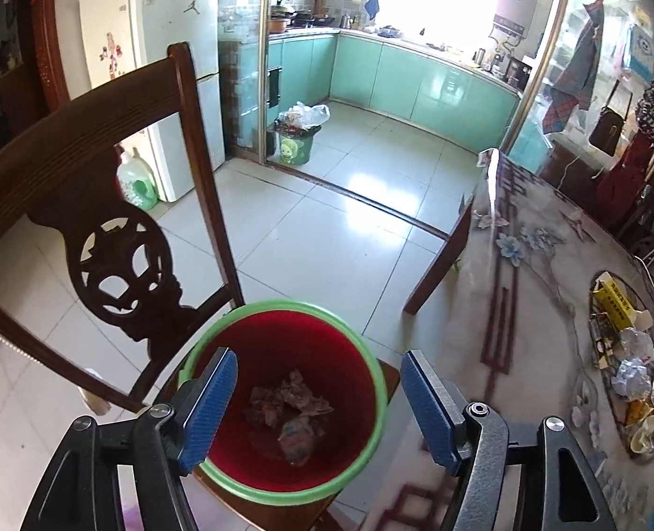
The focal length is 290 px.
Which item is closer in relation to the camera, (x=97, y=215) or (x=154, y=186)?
(x=97, y=215)

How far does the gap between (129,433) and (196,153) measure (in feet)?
1.28

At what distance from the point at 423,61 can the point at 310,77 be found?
99.3 cm

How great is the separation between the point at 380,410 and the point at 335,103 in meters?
2.85

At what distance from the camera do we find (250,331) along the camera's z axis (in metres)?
0.36

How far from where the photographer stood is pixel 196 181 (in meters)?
0.40

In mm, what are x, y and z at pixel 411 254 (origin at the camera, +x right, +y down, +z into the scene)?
(412, -55, 1371)

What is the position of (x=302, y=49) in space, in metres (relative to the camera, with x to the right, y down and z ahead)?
(-0.165, -1.645, 1.737)

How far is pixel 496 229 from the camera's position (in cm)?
40.4

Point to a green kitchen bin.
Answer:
(297, 145)

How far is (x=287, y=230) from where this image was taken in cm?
136.8

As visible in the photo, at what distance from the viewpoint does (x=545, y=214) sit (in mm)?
474

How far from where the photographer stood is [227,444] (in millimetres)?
325

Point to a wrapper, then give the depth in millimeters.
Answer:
(298,440), 416 millimeters

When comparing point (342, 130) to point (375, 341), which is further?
point (342, 130)

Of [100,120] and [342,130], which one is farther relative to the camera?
[342,130]

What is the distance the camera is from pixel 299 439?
41.8 cm

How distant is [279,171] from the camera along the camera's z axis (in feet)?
5.48

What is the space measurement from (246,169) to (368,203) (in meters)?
0.76
